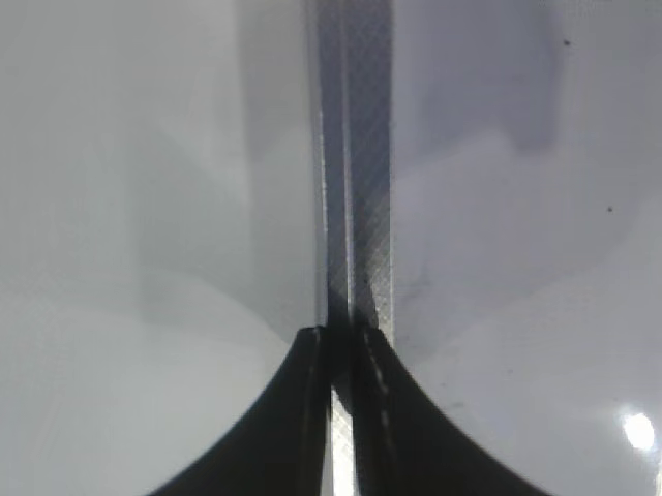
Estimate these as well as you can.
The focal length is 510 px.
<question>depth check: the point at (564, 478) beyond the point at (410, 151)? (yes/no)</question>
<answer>Yes</answer>
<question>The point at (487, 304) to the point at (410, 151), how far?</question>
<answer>0.044 m</answer>
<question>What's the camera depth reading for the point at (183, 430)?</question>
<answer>0.133 m</answer>
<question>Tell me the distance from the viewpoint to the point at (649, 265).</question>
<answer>0.132 m</answer>
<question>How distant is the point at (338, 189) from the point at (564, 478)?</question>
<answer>0.106 m</answer>
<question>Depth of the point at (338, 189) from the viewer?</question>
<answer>0.115 m</answer>
